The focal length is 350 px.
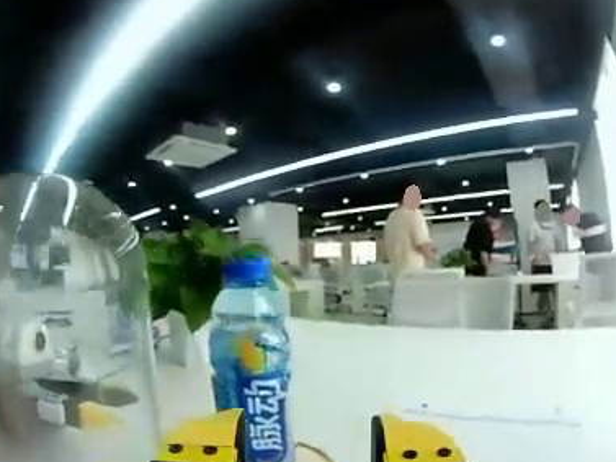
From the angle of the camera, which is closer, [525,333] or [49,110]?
[525,333]

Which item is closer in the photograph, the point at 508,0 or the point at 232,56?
the point at 508,0

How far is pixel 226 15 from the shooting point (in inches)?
87.15

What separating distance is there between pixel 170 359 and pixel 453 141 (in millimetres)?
4287

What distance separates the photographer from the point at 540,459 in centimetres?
23.5

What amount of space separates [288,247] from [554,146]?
4.256 m

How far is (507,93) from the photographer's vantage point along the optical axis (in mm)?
3003

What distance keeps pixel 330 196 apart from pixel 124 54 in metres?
3.607

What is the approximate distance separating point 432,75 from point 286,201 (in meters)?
3.092

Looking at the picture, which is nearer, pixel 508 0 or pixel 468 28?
pixel 508 0

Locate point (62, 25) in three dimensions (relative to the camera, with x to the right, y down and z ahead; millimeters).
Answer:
(-1910, -1644, 1824)

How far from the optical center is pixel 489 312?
1.019 m

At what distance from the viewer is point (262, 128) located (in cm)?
388.4

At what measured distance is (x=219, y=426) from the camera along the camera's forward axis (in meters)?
0.088

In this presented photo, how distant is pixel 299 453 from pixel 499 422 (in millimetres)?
259

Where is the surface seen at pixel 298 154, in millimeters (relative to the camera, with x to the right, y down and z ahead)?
(-130, -1027, 4535)

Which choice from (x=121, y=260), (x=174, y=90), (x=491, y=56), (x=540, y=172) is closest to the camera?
(x=121, y=260)

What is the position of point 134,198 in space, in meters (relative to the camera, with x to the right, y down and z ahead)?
(-2.907, -0.576, 5.275)

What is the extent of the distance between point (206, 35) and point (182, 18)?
0.889 ft

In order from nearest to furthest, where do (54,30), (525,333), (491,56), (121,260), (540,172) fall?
1. (121,260)
2. (525,333)
3. (54,30)
4. (491,56)
5. (540,172)

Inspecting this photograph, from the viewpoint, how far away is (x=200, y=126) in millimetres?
3760

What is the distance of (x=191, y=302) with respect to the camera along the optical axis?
2.076ft

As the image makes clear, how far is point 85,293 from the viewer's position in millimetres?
146
